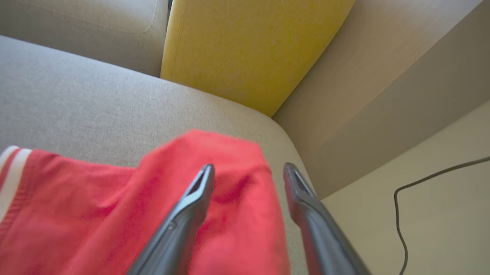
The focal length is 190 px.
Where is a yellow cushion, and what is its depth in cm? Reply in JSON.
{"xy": [245, 45], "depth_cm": 34.4}
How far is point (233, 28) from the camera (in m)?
0.325
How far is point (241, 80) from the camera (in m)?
0.397
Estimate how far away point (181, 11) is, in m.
0.315
